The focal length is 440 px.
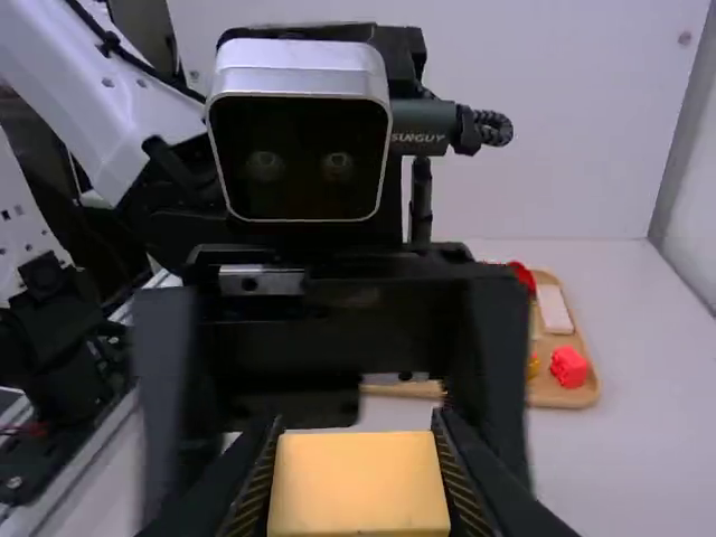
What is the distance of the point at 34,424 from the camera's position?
1.350 feet

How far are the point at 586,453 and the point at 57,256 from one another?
501 millimetres

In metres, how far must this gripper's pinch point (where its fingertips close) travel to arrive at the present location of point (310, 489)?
0.018

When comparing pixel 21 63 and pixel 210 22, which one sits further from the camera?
pixel 210 22

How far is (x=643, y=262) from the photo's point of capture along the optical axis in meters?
0.686

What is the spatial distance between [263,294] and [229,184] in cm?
4.4

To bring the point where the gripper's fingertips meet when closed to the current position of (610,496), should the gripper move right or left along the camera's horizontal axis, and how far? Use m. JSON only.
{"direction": "right", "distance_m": 0.213}

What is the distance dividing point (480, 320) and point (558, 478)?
341mm

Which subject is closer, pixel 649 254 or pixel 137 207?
pixel 137 207

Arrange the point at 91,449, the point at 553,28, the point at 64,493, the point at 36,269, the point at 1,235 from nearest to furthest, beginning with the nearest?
1. the point at 1,235
2. the point at 36,269
3. the point at 64,493
4. the point at 91,449
5. the point at 553,28

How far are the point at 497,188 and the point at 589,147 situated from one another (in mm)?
152

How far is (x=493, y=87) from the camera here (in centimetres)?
67.0

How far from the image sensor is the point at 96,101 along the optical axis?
0.216m

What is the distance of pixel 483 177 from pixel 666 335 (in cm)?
35.7

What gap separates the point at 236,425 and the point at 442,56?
0.655 metres

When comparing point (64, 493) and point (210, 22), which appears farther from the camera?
point (210, 22)

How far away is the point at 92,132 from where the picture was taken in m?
0.222

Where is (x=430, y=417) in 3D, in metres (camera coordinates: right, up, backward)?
(0.073, -0.150, -0.455)

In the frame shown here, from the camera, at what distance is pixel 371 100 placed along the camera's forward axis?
98 millimetres

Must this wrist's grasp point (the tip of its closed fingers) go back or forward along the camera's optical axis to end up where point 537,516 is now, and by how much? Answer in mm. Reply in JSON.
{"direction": "back", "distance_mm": 41}

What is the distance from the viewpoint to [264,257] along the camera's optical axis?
0.151 metres

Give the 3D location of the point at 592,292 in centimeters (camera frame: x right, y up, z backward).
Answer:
(33.5, -2.7, -62.8)

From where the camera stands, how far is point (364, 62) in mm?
103

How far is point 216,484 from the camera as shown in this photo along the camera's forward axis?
6.3cm

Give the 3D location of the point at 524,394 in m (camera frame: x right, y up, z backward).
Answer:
(0.043, -0.031, -0.114)

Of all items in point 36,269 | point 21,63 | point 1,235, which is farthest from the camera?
point 36,269

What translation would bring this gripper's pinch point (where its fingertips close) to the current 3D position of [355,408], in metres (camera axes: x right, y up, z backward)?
(-0.002, -0.015, -0.066)
